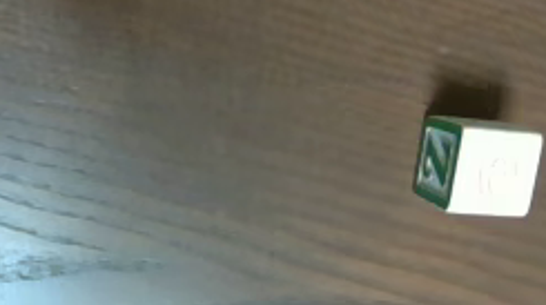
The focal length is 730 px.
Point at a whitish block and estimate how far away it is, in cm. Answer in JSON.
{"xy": [478, 161], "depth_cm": 24.0}
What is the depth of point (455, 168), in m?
0.241
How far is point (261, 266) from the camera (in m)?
0.271
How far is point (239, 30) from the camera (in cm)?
24.9
